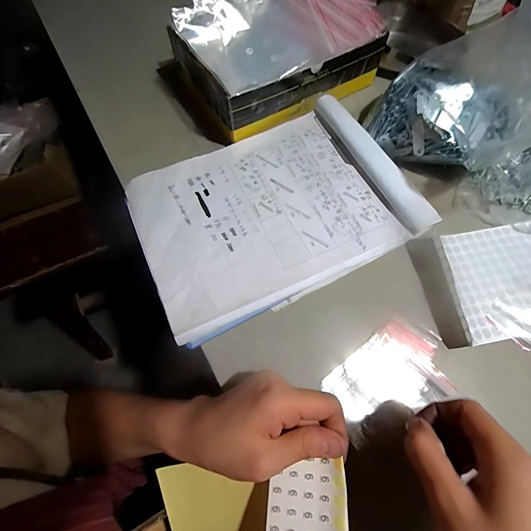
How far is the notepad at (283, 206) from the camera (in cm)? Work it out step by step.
Edge pixels: (167, 322), (427, 200)
Real span ≈ 33.8 cm
Apparent span = √((427 − 167)² + (322 − 200)²) = 287 px
Focal length ≈ 300 px
Depth = focal length × real span / apparent span = 300 × 33.8 / 287 = 35.3 cm
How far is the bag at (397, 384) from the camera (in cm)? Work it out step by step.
Edge pixels: (342, 409), (441, 341)
Real span ≈ 11.5 cm
Apparent span = √((441 − 342)² + (409 − 341)²) = 120 px
Depth = focal length × real span / apparent span = 300 × 11.5 / 120 = 28.8 cm
